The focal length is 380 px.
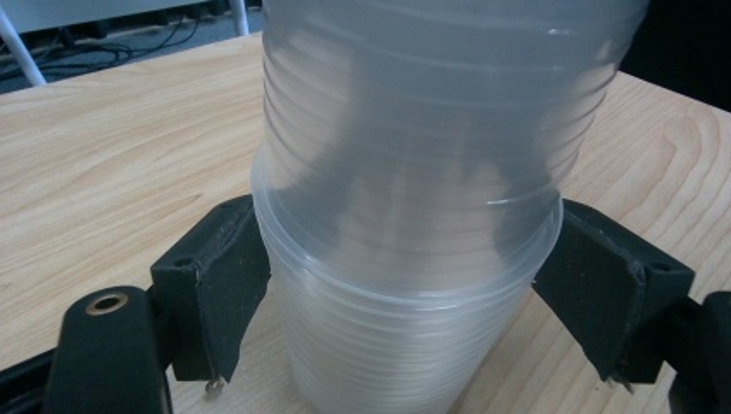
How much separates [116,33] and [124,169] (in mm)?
2001

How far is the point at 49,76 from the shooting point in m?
1.45

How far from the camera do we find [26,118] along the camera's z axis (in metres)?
0.26

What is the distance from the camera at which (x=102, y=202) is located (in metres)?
0.21

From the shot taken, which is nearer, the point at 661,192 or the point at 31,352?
the point at 31,352

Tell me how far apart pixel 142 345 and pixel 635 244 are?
92 mm

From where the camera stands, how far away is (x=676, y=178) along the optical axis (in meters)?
0.25

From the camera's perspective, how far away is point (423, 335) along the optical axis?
71 millimetres

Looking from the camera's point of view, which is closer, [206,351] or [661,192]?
[206,351]

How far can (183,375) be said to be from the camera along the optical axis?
0.236ft

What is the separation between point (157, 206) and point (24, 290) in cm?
6.7

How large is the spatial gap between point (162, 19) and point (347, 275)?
7.226 ft

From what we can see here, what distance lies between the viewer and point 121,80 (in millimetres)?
302

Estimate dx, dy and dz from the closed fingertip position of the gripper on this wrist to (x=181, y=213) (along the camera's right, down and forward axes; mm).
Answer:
(-111, -4, 92)

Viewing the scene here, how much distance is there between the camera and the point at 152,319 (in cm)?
6.0

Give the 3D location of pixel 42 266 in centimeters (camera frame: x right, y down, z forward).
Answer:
(-15.4, 2.8, 17.7)

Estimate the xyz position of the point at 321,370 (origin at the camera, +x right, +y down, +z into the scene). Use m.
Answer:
(-0.011, 0.040, 0.092)

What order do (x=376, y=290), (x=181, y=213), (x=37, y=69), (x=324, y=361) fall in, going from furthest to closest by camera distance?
1. (x=37, y=69)
2. (x=181, y=213)
3. (x=324, y=361)
4. (x=376, y=290)

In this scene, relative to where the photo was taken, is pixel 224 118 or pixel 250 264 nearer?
pixel 250 264

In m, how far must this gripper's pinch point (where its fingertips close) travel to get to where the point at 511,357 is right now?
0.09

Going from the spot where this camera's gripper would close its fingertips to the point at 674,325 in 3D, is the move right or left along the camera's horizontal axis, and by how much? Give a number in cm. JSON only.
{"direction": "right", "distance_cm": 4.8}

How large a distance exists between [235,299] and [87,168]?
0.21 metres

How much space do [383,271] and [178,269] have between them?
3.6cm

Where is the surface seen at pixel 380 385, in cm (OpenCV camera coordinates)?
(0.3, 4.1, 8.6)

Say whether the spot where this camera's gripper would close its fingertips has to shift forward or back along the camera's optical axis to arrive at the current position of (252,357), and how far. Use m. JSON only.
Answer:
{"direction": "forward", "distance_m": 0.039}

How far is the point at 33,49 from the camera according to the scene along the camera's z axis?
1.55 m

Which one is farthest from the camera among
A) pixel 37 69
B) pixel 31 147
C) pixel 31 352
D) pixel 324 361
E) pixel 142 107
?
pixel 37 69
